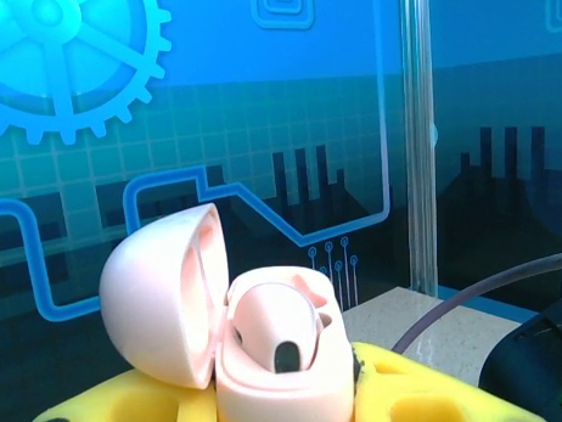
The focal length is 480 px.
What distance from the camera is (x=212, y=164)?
0.65 meters

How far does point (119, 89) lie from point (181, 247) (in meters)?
0.55

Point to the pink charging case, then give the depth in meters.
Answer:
(281, 392), 0.061 meters

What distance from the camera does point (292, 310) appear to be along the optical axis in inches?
2.77

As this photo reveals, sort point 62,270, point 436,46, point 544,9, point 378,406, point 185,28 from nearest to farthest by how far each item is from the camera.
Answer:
point 378,406, point 62,270, point 185,28, point 544,9, point 436,46

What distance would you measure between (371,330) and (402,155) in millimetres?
330

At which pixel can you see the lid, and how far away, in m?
[166, 296], 0.063 m

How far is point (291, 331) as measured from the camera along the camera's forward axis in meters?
0.07

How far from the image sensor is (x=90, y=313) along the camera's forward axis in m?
0.57

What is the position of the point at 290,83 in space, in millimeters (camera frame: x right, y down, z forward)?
(14, -195, 717)

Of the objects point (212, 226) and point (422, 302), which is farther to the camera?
point (422, 302)

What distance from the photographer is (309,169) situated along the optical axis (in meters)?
0.76

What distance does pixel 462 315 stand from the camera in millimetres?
781

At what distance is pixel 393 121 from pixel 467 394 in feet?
2.74

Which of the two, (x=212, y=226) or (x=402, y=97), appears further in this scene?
(x=402, y=97)

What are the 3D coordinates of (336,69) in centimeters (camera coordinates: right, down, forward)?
(9.1, -23.1, 76.9)

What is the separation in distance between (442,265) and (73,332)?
0.66 m

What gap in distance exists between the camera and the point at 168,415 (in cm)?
6.9

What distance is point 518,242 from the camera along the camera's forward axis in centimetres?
78.7
